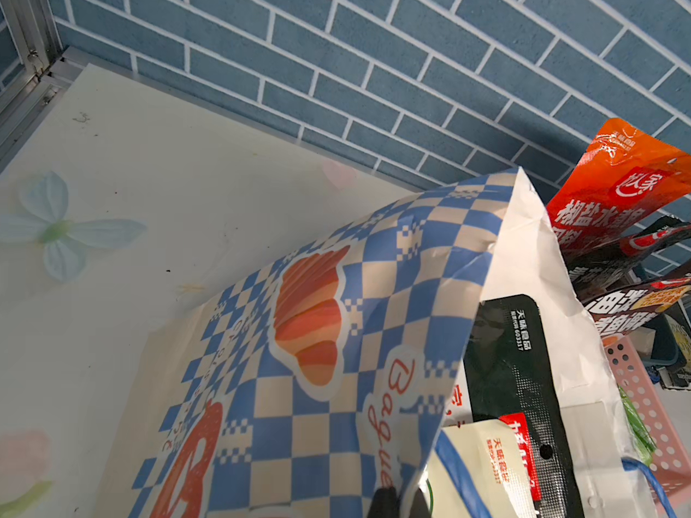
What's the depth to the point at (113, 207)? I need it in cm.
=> 42.4
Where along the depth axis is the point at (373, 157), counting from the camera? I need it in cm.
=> 58.6
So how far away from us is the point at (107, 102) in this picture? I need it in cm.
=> 49.1
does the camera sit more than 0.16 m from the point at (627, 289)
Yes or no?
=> yes
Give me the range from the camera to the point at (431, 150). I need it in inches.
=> 22.1
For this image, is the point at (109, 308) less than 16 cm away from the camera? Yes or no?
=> no
